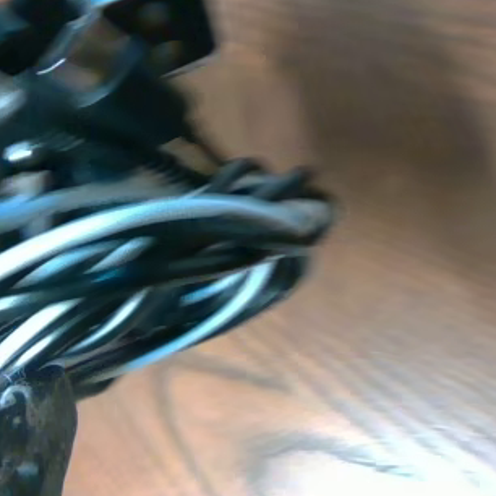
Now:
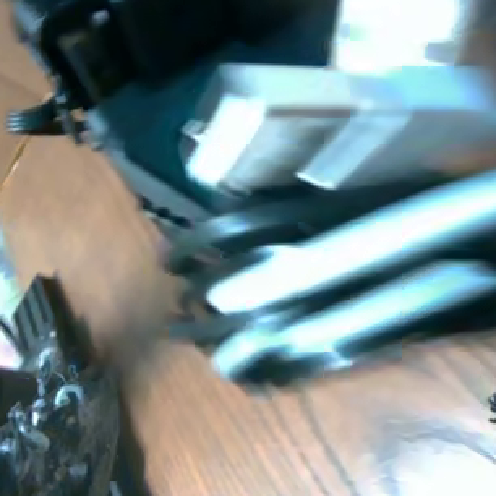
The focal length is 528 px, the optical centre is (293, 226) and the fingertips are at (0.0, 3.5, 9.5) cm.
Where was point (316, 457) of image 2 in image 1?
[192, 492]
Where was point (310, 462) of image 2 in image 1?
out of view
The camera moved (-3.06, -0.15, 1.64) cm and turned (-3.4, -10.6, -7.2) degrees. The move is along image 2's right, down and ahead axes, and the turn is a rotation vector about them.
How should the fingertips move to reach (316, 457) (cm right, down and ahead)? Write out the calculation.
Match in image 1: (192, 492)
Lens distortion: small
With the camera's turn undone = (192, 492) rotated by (3.4, 10.6, 7.2) degrees = (263, 440)
Parallax in x = 263 - 316 = -53 px
Pixels from centre = 263 - 293 = -30 px
Depth = (focal length * move right - pixels from centre * move ahead) / parallax = (528 * (-3.06) - (-30) * 1.64) / (-53) = (-1615.68 - (-49.2)) / (-53) = -1566.48 / (-53) = 29.6 cm
Right of the camera ~ 1.3 cm
Down from the camera ~ 13.1 cm
From the fingertips = (right, down, depth) - fingertips = (1.3, 13.1, 29.6) - (0.0, 3.5, 9.5) = (1.3, 9.6, 20.1) cm
Between the fingers? no
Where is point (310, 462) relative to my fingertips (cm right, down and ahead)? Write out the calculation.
Match in image 1: out of view, so can't triangulate
Depth ~ 29.6 cm
Right of the camera ~ 1.0 cm
Down from the camera ~ 13.4 cm
From the fingertips = (right, down, depth) - fingertips = (1.0, 13.4, 29.6) - (0.0, 3.5, 9.5) = (1.0, 9.9, 20.1) cm
Between the fingers? no
